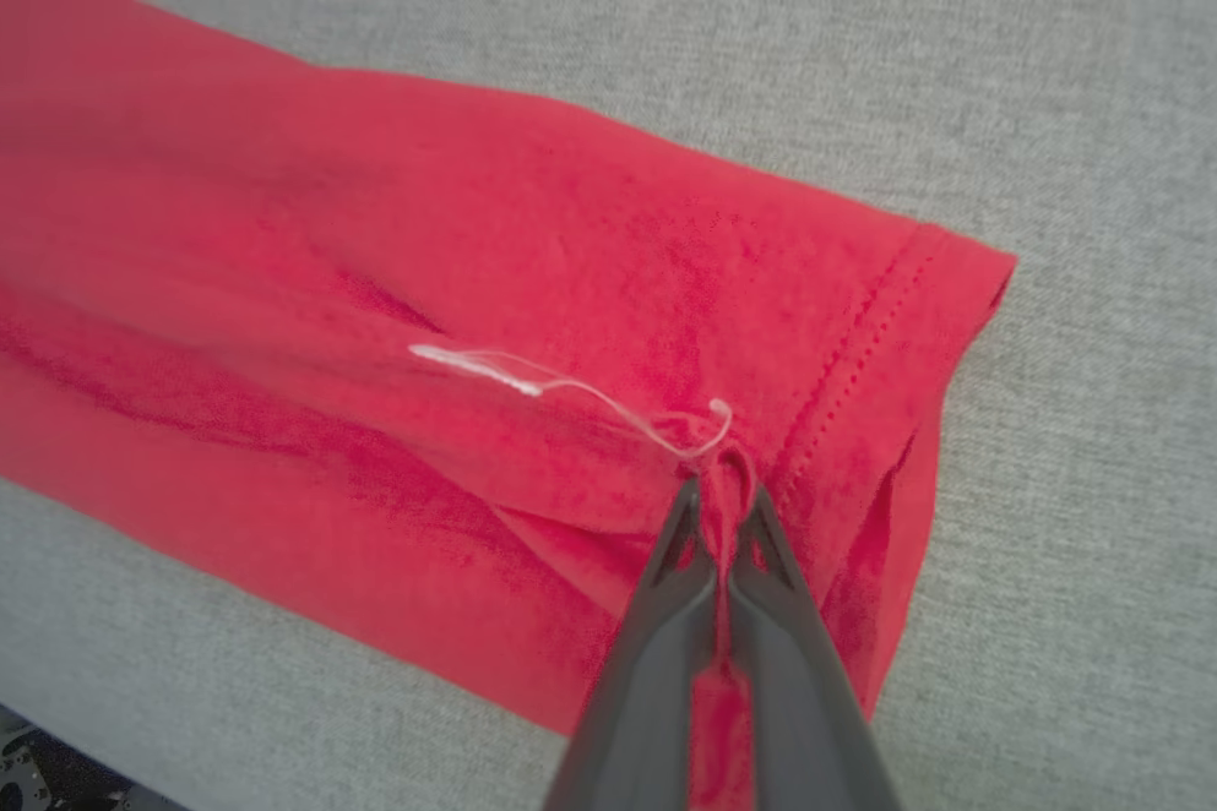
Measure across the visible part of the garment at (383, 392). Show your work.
Real span ≈ 12.2 cm
Edge pixels: (314, 619), (477, 89)
Span in the image = sqrt((477 - 314)^2 + (619 - 89)^2) = 554 px
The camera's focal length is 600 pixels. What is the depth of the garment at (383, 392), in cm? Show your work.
Depth = focal length * real span / span in the image = 600 * 12.2 / 554 = 13.2 cm
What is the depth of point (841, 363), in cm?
10.6
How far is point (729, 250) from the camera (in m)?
0.114
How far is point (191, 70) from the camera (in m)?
0.148
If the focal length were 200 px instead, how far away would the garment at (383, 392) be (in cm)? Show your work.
Depth = focal length * real span / span in the image = 200 * 12.2 / 554 = 4.4 cm
